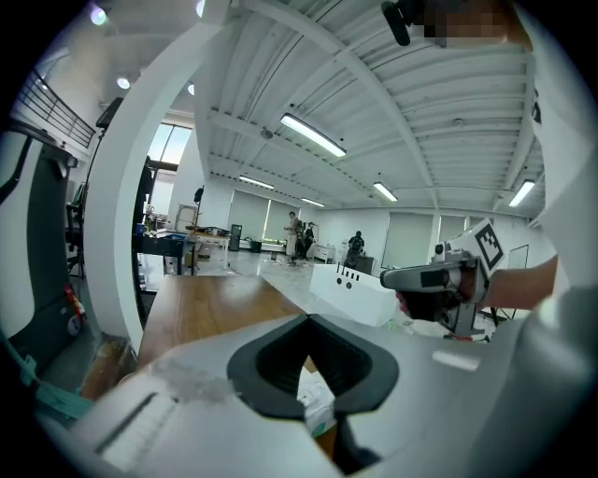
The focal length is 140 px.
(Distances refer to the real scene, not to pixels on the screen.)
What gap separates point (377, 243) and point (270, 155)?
4.43m

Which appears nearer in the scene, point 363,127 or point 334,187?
point 363,127

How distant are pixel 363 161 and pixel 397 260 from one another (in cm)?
343.5

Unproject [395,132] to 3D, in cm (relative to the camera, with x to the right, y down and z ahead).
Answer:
(143.3, -171.6, 160.9)

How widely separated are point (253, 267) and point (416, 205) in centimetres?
522.7

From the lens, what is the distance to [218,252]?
4.35 meters

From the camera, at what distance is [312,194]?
5273mm

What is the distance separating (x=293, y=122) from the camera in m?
1.56

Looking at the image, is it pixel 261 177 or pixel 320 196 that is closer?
pixel 261 177

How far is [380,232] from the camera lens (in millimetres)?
4675

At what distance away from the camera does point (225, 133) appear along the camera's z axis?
2364mm

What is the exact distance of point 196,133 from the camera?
6.361 ft

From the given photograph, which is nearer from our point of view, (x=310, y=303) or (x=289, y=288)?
(x=310, y=303)

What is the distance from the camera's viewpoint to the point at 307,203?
549.5 centimetres

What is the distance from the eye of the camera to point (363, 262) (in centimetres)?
471.4

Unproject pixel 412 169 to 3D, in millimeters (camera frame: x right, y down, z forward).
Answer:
(2318, -1558, 2343)

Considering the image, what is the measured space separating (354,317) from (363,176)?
10.804 feet
